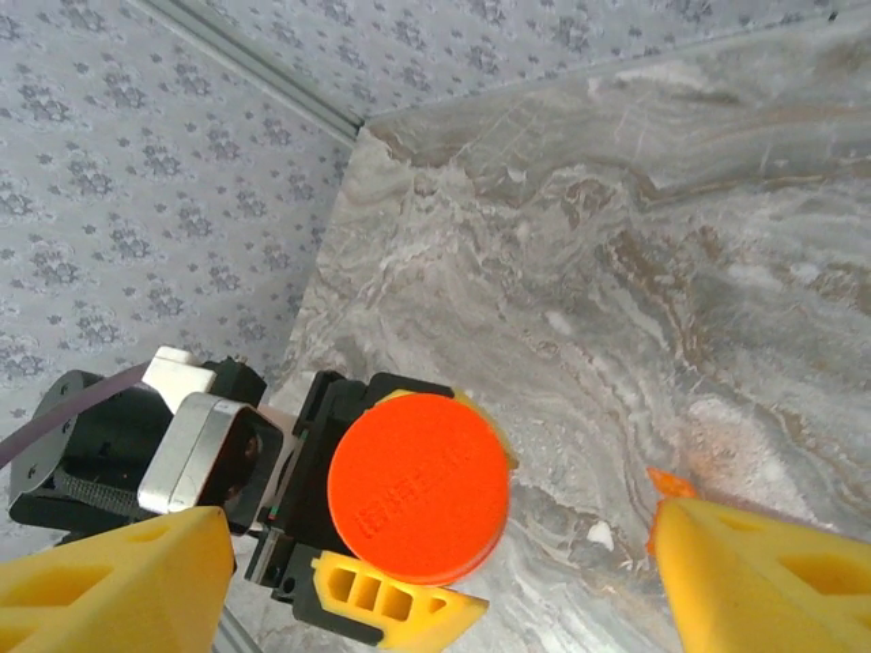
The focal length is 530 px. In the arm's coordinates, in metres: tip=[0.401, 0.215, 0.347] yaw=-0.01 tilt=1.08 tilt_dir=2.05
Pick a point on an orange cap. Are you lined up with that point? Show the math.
Orange cap: at (418, 468)
Spot straight below the gripper: (801, 561)
Error right in the picture ≈ -0.035 m
Error up in the picture ≈ 0.020 m
Picture right, in the arm's axes = (cos(yaw), sin(yaw)) = (cos(-0.01), sin(-0.01)) = (1.000, -0.010)
Picture up, in the arm's axes = (-sin(yaw), cos(yaw)) = (0.010, 1.000)
Move = error right · picture right + error up · picture up = -0.035 · (1.000, -0.010) + 0.020 · (0.010, 1.000) = (-0.035, 0.020) m
Goal = tip + move = (0.401, 0.215) + (-0.035, 0.020) = (0.366, 0.235) m
Distance to move = √((-0.035)² + 0.020²) = 0.040 m
Lined up (within 0.02 m)? 0.040 ≥ 0.02, so no
